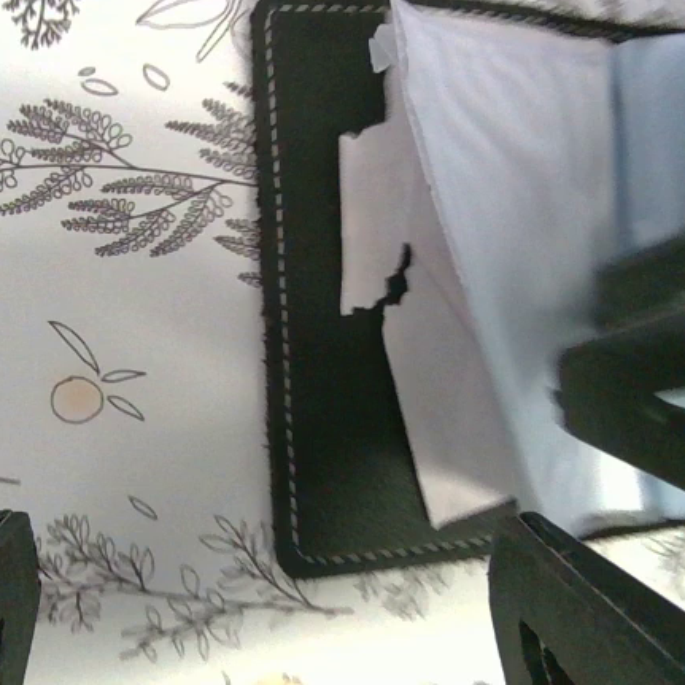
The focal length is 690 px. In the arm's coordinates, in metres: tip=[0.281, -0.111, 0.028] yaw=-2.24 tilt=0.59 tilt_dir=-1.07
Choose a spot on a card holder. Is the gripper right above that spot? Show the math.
Card holder: pixel (325, 399)
Going straight down, the gripper lands at: (231, 514)
Gap right in the picture ≈ 0.018 m
Gap up in the picture ≈ 0.019 m
Picture right, in the arm's axes = (cos(yaw), sin(yaw)) = (cos(-2.24), sin(-2.24)) = (-0.620, -0.784)
Picture up, in the arm's axes = (-sin(yaw), cos(yaw)) = (0.784, -0.620)
Move = gap right × picture right + gap up × picture up = 0.018 × (-0.620, -0.784) + 0.019 × (0.784, -0.620) = (0.004, -0.026) m
Target = tip + move = (0.281, -0.111) + (0.004, -0.026) = (0.285, -0.137) m
Length of the move = √(0.004² + (-0.026)²) = 0.026 m
Lined up (within 0.02 m)? 0.026 ≥ 0.02, so no
